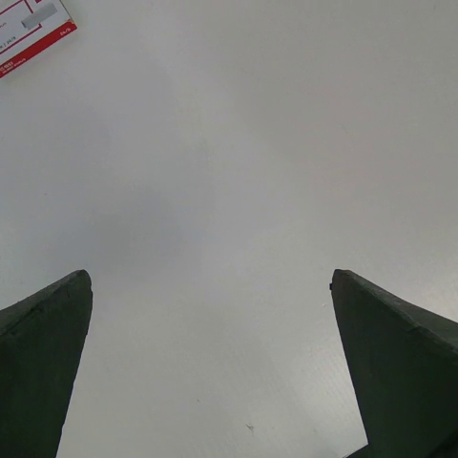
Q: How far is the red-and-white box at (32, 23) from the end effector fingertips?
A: 24.8cm
